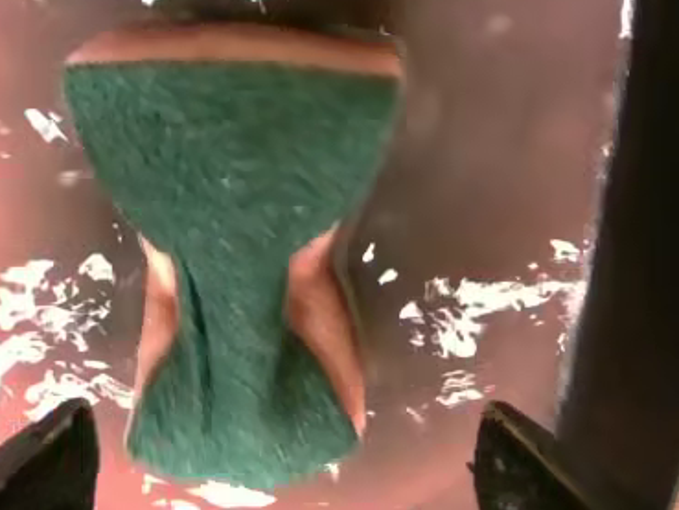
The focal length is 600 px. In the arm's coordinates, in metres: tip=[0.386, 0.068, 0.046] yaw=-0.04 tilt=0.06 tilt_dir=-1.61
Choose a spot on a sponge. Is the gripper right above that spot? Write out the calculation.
Sponge: at (234, 232)
Where the gripper would land: (283, 354)
Offset right in the image ~ -0.008 m
Offset up in the image ~ 0.026 m
Image right, in the arm's axes = (cos(yaw), sin(yaw)) = (cos(-0.04), sin(-0.04)) = (0.999, -0.040)
Image up, in the arm's axes = (-sin(yaw), cos(yaw)) = (0.040, 0.999)
Move = offset right * image right + offset up * image up = -0.008 * (0.999, -0.040) + 0.026 * (0.040, 0.999) = (-0.007, 0.026) m
Goal = tip + move = (0.386, 0.068) + (-0.007, 0.026) = (0.379, 0.094) m
Length of the move = sqrt((-0.007)**2 + 0.026**2) = 0.027 m
Lined up (within 0.02 m)? 0.027 >= 0.02, so no
